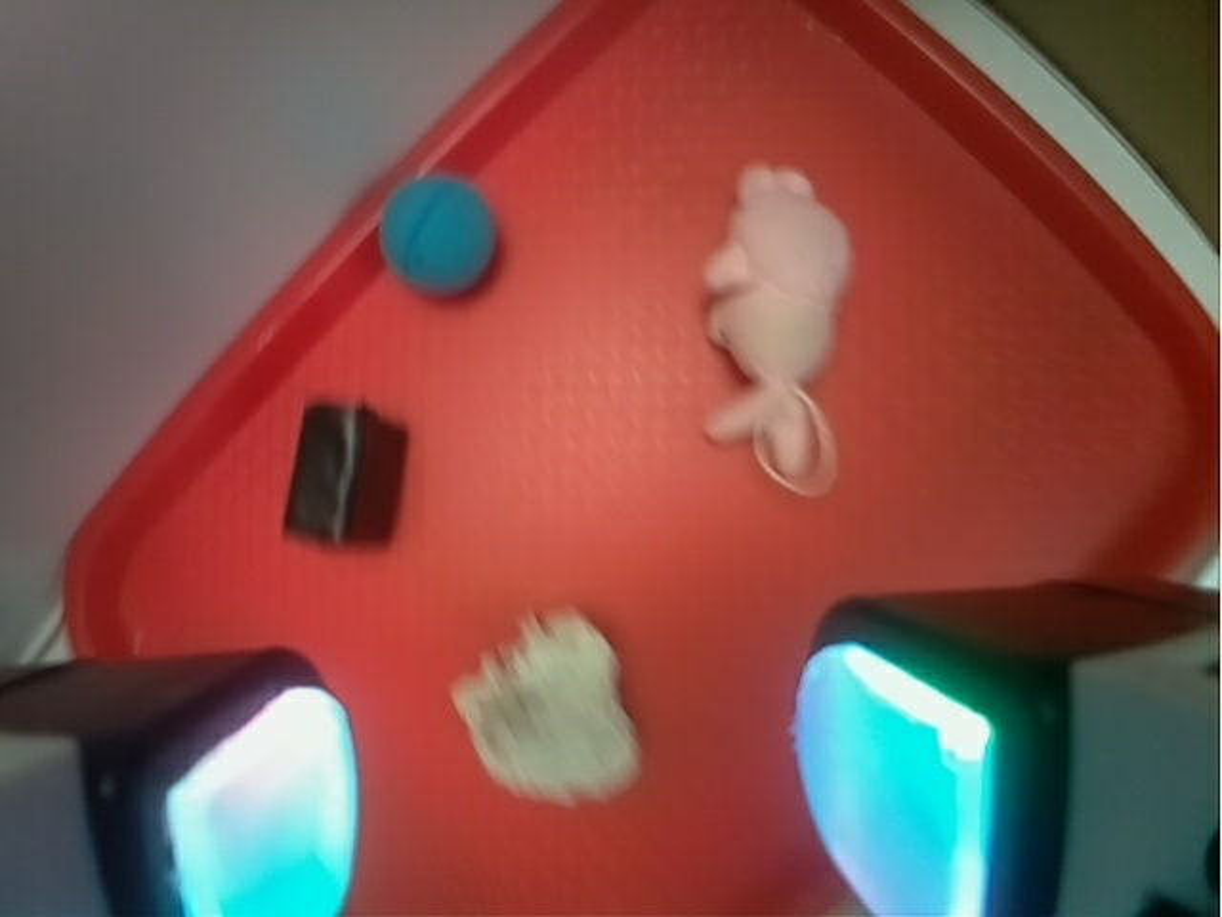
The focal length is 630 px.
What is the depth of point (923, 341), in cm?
22.3
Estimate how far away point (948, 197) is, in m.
0.222
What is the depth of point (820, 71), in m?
0.226
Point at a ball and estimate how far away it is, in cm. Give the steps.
Pixel: (440, 228)
Edges: (438, 176), (438, 295)
Size in pixels = 295 - 176 = 119 px
Actual size: about 3.9 cm
Depth = focal length * actual size / size in pixels = 630 * 3.9 / 119 = 20.6 cm
